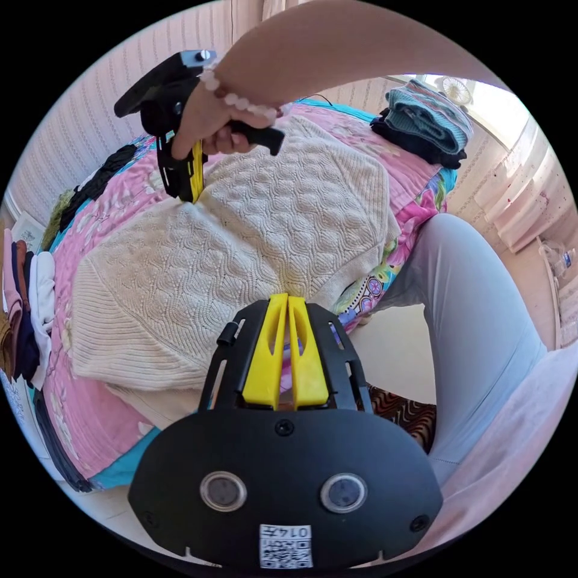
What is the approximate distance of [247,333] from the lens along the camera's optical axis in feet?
0.285

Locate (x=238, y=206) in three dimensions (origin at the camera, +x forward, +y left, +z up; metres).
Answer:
(0.209, 0.073, 0.122)

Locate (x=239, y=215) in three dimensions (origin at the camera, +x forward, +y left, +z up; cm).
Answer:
(20.3, 6.9, 10.4)

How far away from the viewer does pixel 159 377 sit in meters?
0.140

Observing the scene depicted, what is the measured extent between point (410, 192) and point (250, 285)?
1.258 ft

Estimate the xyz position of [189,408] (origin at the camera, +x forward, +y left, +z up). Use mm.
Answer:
(146, 116, -128)

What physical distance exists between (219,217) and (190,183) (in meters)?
0.071

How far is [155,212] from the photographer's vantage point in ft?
0.708

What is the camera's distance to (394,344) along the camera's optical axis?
2.578 ft

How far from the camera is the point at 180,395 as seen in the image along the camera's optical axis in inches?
5.74

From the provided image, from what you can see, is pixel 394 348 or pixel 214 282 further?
pixel 394 348

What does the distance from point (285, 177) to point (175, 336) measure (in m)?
0.266

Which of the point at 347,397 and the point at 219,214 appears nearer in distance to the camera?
the point at 347,397

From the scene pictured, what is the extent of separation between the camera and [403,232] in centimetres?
25.6

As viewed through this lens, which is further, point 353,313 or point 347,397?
point 353,313

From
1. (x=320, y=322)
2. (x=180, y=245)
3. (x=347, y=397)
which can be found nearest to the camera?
(x=347, y=397)

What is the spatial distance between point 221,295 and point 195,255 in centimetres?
6.4

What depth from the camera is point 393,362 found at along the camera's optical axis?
2.492 feet

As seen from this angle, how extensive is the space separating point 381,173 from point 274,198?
0.203m

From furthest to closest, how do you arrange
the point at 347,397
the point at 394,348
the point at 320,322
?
the point at 394,348 → the point at 320,322 → the point at 347,397

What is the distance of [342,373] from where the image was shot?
0.227 ft

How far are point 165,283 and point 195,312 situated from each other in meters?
0.058

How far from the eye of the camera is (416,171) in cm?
29.7
